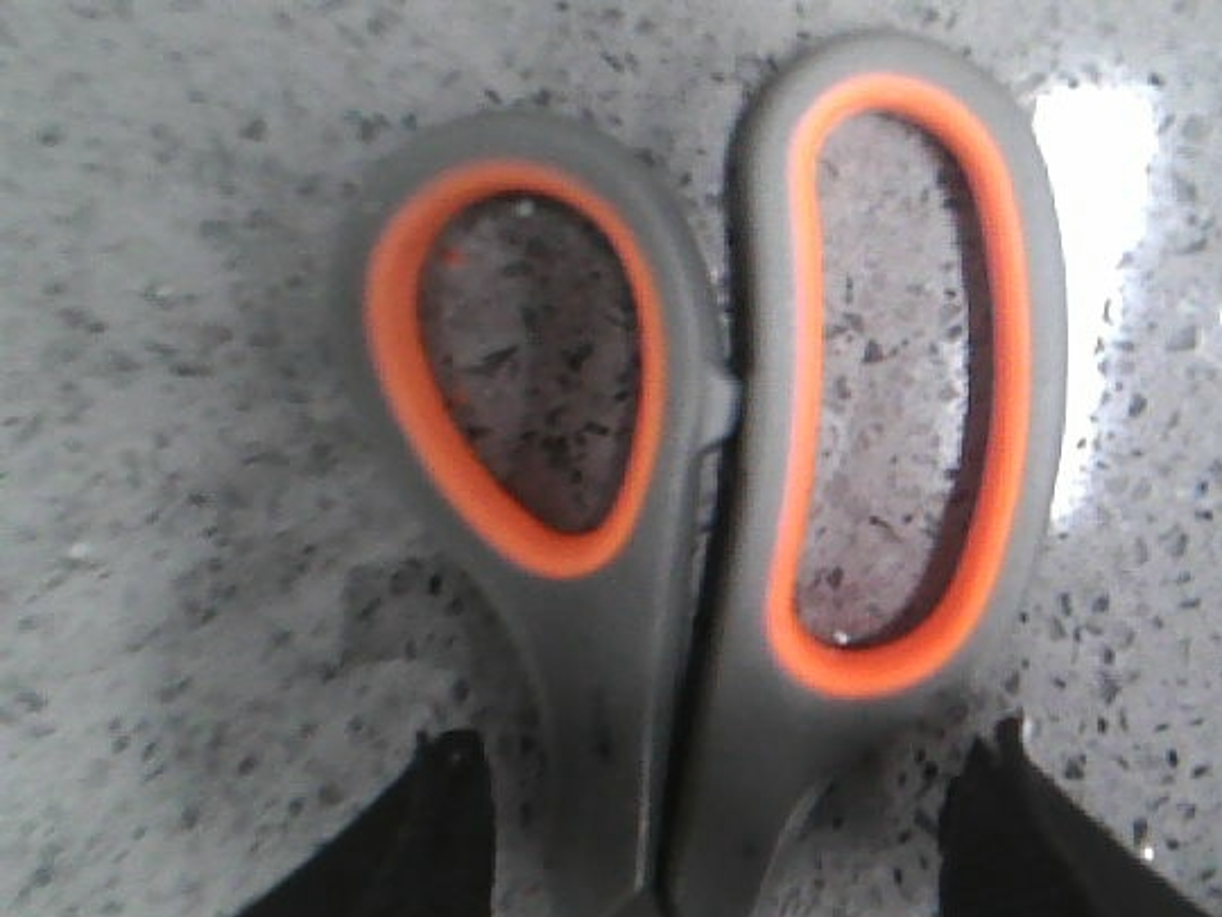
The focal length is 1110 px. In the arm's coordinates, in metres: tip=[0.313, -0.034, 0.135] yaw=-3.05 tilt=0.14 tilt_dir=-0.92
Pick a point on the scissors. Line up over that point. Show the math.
Scissors: at (702, 718)
Spot straight below the gripper: (727, 766)
Gap right in the picture ~ -0.003 m
Gap up in the picture ~ 0.005 m
Picture right, in the arm's axes = (cos(yaw), sin(yaw)) = (cos(-3.05), sin(-3.05)) = (-0.996, -0.091)
Picture up, in the arm's axes = (-sin(yaw), cos(yaw)) = (0.091, -0.996)
Move = gap right * picture right + gap up * picture up = -0.003 * (-0.996, -0.091) + 0.005 * (0.091, -0.996) = (0.003, -0.005) m
Goal = tip + move = (0.313, -0.034) + (0.003, -0.005) = (0.316, -0.039) m
Length of the move = sqrt(0.003**2 + (-0.005)**2) = 0.006 m
Already lined up (within 0.02 m)? 0.006 < 0.02, so yes
